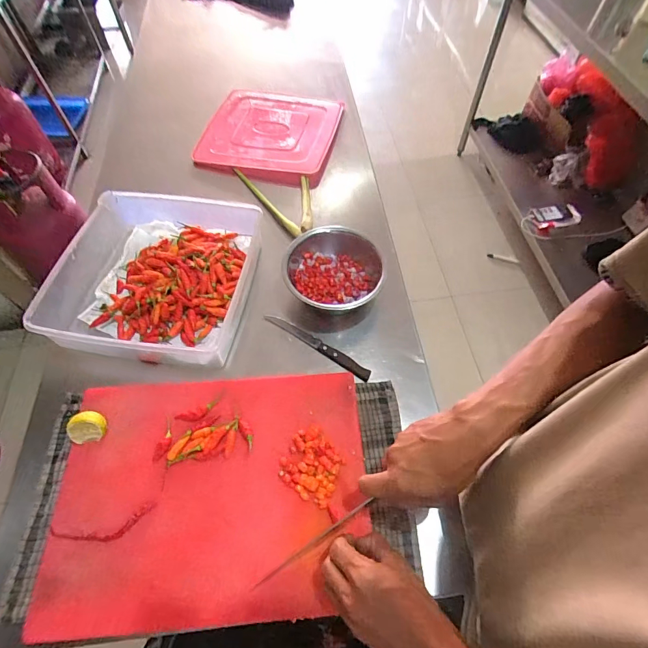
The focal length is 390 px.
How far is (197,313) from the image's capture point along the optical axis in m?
0.629

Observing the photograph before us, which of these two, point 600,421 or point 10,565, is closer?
point 600,421

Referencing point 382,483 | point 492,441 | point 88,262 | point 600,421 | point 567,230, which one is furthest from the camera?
point 567,230

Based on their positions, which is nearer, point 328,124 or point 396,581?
point 396,581

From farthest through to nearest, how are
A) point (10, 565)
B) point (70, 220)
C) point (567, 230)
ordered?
point (567, 230)
point (70, 220)
point (10, 565)

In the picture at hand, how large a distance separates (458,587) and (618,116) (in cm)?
166.4

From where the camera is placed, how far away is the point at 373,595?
1.203 ft

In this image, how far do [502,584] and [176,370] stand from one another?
0.496 m

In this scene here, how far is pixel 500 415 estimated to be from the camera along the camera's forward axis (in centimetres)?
37.6

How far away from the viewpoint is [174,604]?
43.0 cm

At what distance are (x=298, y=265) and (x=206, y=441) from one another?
1.037ft

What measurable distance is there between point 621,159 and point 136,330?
1.749m

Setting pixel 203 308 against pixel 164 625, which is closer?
pixel 164 625

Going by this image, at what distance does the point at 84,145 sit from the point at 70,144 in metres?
0.061

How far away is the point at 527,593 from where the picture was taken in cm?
31.6

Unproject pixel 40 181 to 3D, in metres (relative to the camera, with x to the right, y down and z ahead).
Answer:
(-0.906, -0.455, 1.251)

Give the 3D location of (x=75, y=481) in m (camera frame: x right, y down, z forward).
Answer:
(-0.319, 0.202, 0.502)

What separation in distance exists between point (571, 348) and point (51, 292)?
0.702 metres

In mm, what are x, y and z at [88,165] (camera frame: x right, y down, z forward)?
(-1207, -811, 2003)

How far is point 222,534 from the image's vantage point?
46.9cm

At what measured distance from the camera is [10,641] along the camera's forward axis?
42.0 centimetres

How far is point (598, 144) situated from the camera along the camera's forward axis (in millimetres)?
1450

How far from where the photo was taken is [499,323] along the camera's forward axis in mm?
1585
